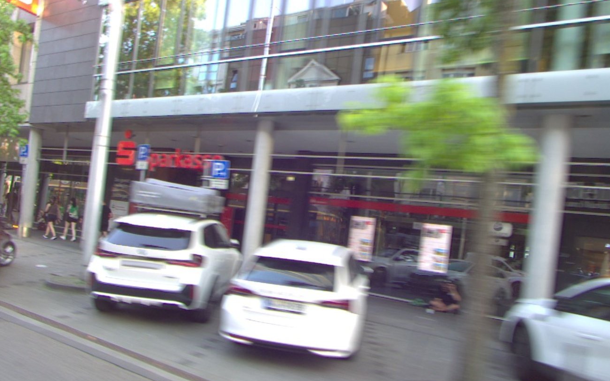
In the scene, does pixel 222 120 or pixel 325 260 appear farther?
pixel 222 120

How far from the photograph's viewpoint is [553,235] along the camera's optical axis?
8.00 meters

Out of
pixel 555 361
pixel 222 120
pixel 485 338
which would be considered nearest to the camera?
pixel 485 338

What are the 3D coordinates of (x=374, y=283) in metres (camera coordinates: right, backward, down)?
(1.92, -12.68, 2.49)

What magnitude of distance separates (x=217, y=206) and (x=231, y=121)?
162 inches

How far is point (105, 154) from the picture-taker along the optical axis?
928cm

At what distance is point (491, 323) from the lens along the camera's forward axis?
473cm

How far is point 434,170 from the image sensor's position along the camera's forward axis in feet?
16.2

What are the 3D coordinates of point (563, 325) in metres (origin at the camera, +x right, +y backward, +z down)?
(3.02, -5.33, 1.52)

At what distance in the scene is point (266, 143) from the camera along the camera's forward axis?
37.8ft

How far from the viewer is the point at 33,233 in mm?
19362

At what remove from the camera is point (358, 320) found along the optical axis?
564cm

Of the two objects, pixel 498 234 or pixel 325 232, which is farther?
pixel 325 232

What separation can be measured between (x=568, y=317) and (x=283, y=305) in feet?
10.9

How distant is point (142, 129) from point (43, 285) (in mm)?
7057

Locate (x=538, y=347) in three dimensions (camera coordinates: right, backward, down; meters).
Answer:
(2.94, -5.72, 1.91)

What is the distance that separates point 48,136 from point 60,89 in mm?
3390

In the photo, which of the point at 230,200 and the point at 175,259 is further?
the point at 230,200

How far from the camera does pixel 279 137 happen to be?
41.7 feet

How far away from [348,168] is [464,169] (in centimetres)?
915

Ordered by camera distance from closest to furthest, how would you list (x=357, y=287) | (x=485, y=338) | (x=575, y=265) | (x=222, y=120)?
(x=485, y=338), (x=357, y=287), (x=575, y=265), (x=222, y=120)

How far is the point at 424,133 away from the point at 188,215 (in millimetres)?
4588

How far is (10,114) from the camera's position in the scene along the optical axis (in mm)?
13580
